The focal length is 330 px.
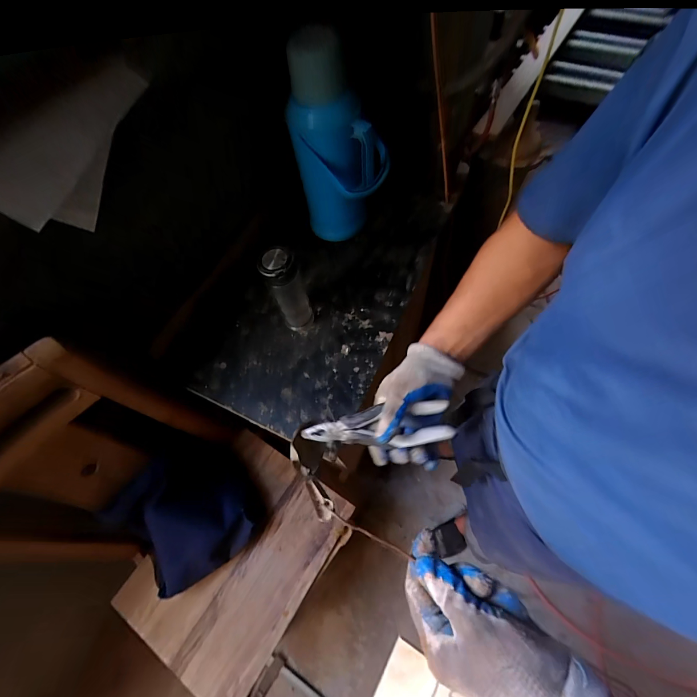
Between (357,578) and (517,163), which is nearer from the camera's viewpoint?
(517,163)

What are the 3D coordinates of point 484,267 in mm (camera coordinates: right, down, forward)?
(170, -102, 408)

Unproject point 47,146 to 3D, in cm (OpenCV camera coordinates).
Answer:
(-44.0, -29.5, 47.8)

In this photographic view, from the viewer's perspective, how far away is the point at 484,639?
0.239m

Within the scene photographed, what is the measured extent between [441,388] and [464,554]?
1.000 m

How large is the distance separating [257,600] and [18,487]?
0.542 meters

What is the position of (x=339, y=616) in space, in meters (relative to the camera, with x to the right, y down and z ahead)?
(-0.028, 0.865, 1.053)

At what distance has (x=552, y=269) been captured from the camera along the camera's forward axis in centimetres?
39.6

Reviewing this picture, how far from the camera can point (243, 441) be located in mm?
894

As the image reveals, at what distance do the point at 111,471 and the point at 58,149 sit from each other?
1.826ft

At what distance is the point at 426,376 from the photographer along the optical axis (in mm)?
404

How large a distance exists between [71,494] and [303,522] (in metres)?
0.499

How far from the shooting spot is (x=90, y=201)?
0.508 m

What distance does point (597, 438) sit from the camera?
0.247 metres

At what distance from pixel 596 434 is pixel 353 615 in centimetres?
115.0

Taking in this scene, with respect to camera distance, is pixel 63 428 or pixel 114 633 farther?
pixel 114 633

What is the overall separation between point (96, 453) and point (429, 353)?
643mm

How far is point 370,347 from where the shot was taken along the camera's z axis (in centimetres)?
70.1

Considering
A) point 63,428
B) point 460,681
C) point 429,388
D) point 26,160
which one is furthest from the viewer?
point 63,428

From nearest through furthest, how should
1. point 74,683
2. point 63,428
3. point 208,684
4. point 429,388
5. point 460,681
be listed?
1. point 460,681
2. point 429,388
3. point 63,428
4. point 208,684
5. point 74,683

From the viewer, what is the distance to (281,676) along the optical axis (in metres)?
1.011

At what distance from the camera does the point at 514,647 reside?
0.235 m

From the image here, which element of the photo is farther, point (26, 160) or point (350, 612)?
point (350, 612)
